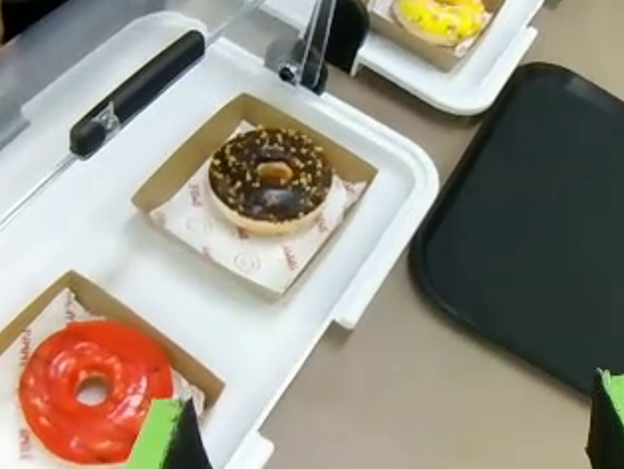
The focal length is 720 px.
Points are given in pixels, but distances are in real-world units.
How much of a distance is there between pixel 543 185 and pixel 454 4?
215 mm

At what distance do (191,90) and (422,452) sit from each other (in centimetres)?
34.4

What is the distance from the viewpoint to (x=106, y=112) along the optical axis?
12.30 inches

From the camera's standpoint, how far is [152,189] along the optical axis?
1.677 ft

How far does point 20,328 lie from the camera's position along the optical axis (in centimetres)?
43.8

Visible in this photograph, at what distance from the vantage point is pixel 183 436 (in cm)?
14.3

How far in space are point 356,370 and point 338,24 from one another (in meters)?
0.311

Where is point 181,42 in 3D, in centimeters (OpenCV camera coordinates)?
(-6.6, -9.6, 35.1)

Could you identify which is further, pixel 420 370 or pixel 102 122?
pixel 420 370

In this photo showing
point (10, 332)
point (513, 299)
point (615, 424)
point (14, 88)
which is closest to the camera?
point (615, 424)

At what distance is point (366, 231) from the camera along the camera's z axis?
548 mm

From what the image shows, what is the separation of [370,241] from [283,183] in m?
0.080

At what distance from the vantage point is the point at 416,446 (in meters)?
0.466

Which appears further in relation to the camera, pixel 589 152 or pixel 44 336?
pixel 589 152

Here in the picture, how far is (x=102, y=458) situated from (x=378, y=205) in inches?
11.28

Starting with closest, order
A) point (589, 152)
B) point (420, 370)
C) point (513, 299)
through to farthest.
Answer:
point (420, 370), point (513, 299), point (589, 152)

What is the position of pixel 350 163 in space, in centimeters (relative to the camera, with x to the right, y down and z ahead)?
(3.0, -5.5, 56.3)

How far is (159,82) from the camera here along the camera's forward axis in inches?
13.10

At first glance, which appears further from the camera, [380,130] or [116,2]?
[380,130]

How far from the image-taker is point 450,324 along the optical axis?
1.720 ft

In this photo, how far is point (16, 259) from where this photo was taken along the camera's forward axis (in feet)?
1.582

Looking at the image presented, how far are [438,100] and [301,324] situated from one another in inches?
9.94

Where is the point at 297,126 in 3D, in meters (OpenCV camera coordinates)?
(-0.012, -0.086, 0.568)
